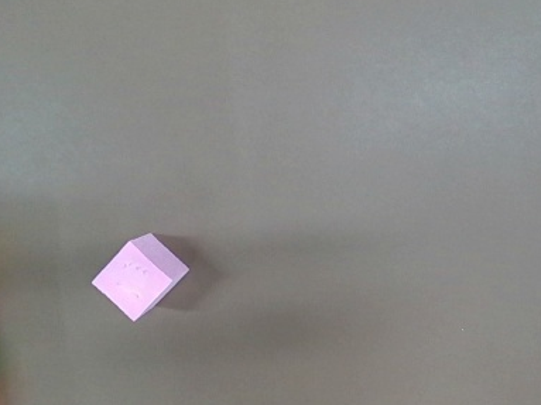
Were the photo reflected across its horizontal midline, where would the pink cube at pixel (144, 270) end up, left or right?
left
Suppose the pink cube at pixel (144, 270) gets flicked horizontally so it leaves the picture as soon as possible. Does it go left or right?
left
